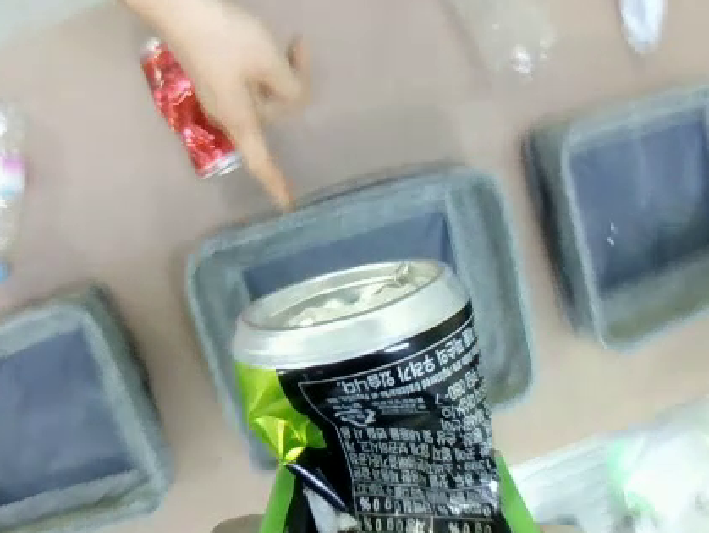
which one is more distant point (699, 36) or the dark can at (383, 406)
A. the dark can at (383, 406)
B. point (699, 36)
B.
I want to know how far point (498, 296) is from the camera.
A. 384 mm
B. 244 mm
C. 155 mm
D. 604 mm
D.
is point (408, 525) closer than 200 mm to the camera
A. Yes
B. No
A.
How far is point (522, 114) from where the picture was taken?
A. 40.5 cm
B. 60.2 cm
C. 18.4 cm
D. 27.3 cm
B.
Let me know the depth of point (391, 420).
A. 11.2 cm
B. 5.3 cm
A.
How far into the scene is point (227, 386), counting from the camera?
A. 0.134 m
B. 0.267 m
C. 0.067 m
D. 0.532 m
D.
